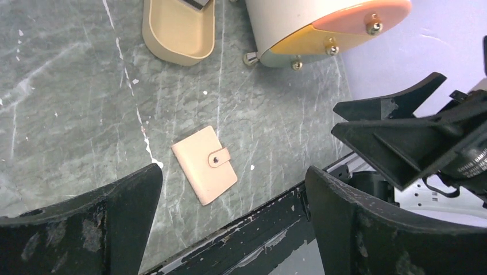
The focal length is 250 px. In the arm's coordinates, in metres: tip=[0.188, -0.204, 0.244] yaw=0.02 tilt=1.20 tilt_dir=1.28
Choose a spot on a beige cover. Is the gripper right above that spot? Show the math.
Beige cover: at (201, 156)
Going straight down, the gripper lands at: (127, 179)
Gap right in the image ≈ 0.100 m
Gap up in the image ≈ 0.039 m
Image right, in the arm's axes = (cos(yaw), sin(yaw)) = (cos(0.02), sin(0.02)) = (1.000, 0.020)
Image up, in the arm's axes = (-sin(yaw), cos(yaw)) = (-0.020, 1.000)
Move = gap right × image right + gap up × image up = 0.100 × (1.000, 0.020) + 0.039 × (-0.020, 1.000) = (0.099, 0.041) m
Target = tip + move = (0.188, -0.204) + (0.099, 0.041) = (0.287, -0.163) m
Distance to move = √(0.099² + 0.041²) = 0.107 m
Lined up (within 0.02 m)? 0.107 ≥ 0.02, so no
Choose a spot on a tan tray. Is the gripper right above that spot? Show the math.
Tan tray: at (178, 27)
Going straight down, the gripper lands at: (127, 179)
Gap right in the image ≈ 0.049 m
Gap up in the image ≈ 0.246 m
Image right, in the arm's axes = (cos(yaw), sin(yaw)) = (cos(0.02), sin(0.02)) = (1.000, 0.020)
Image up, in the arm's axes = (-sin(yaw), cos(yaw)) = (-0.020, 1.000)
Move = gap right × image right + gap up × image up = 0.049 × (1.000, 0.020) + 0.246 × (-0.020, 1.000) = (0.044, 0.247) m
Target = tip + move = (0.188, -0.204) + (0.044, 0.247) = (0.232, 0.043) m
Distance to move = √(0.044² + 0.247²) = 0.251 m
Lined up (within 0.02 m)? 0.251 ≥ 0.02, so no
